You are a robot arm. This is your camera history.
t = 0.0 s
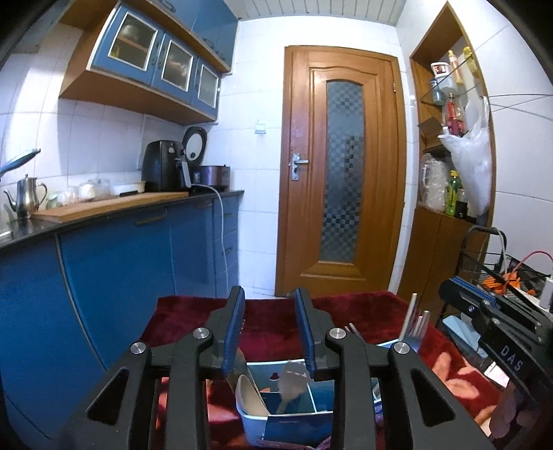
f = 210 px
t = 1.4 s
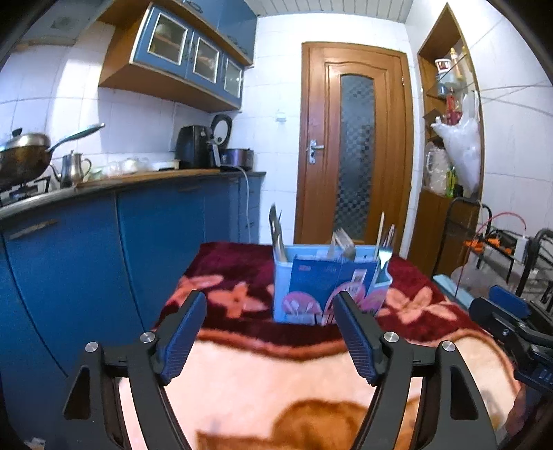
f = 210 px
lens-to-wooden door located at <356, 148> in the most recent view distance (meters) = 1.355
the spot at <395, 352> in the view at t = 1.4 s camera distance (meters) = 0.062
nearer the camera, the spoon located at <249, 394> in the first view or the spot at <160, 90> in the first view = spoon located at <249, 394> in the first view
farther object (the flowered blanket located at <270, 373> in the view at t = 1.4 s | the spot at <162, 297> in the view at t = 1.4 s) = spot at <162, 297> in the view at t = 1.4 s
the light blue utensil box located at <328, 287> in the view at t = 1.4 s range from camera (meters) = 0.276
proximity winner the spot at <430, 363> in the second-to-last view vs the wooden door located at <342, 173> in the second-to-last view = spot at <430, 363> in the second-to-last view
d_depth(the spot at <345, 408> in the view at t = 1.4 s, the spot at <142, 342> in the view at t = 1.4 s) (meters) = 0.096
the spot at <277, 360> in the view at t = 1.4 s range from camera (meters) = 0.235
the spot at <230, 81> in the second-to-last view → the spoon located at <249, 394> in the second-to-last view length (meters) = 1.765
